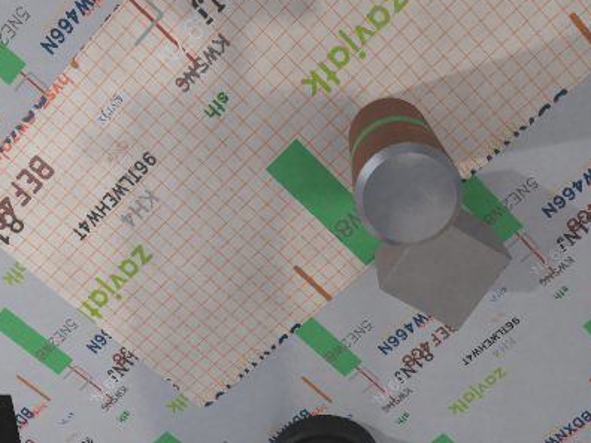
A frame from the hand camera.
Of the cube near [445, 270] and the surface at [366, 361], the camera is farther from the surface at [366, 361].
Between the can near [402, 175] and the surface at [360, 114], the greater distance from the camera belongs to the surface at [360, 114].
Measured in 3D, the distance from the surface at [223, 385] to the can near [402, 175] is 274 millimetres.
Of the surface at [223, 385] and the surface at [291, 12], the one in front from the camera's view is the surface at [291, 12].
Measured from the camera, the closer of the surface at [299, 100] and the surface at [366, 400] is the surface at [299, 100].
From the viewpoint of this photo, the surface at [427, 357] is 498 millimetres away.
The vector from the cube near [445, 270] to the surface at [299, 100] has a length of 145 millimetres.
